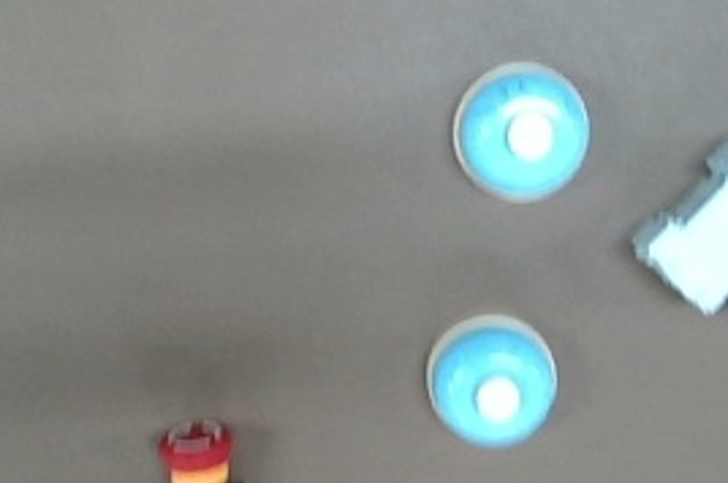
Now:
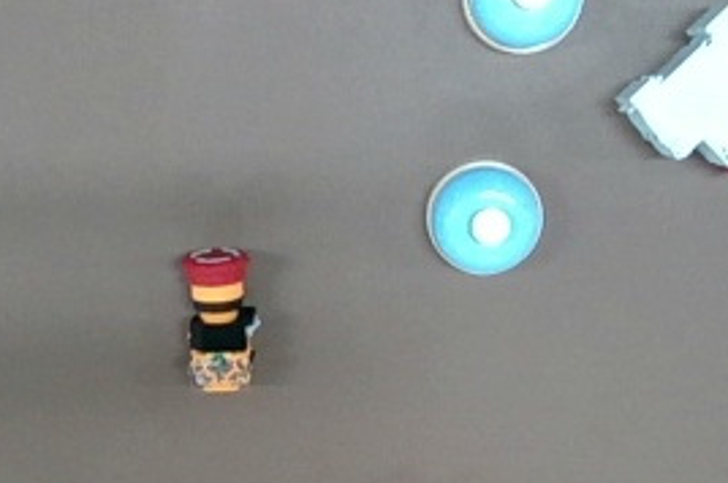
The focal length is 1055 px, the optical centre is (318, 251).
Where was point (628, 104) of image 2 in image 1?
[646, 251]
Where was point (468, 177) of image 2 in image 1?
[471, 340]
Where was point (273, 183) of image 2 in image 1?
[254, 351]
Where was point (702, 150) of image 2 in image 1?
out of view
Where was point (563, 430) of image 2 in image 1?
out of view
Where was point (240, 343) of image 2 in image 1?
out of view
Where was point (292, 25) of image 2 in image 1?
[265, 178]
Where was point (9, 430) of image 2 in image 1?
out of view
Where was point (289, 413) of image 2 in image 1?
out of view
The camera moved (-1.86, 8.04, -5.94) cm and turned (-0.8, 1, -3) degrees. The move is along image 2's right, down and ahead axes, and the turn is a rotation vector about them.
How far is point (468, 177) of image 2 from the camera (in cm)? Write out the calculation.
In image 1: (471, 340)
Lens distortion: small
Without the rotation = (471, 340) rotated by (0.8, -1, 3) degrees = (448, 332)
Disparity in y = 332 - 177 = 155 px
Pixels from centre = 332 - 251 = 81 px
Depth = (focal length × move down - pixels from centre × move ahead) / disparity = (1055 × 8.04 - 81 × (-5.94)) / 155 = (8482.2 - (-481.14)) / 155 = 8963.34 / 155 = 57.8 cm
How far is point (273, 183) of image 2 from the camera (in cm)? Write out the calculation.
In image 1: (254, 351)
Lens distortion: small
Without the rotation = (254, 351) rotated by (0.8, -1, 3) degrees = (231, 332)
Disparity in y = 332 - 183 = 149 px
Pixels from centre = 332 - 251 = 81 px
Depth = (focal length × move down - pixels from centre × move ahead) / disparity = (1055 × 8.04 - 81 × (-5.94)) / 149 = (8482.2 - (-481.14)) / 149 = 8963.34 / 149 = 60.2 cm
